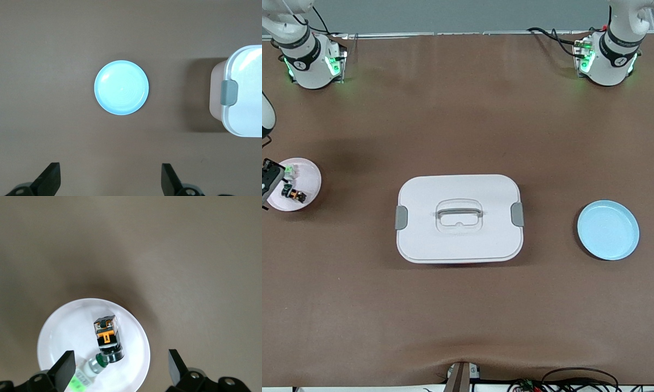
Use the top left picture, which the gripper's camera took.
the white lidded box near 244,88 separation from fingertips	0.44 m
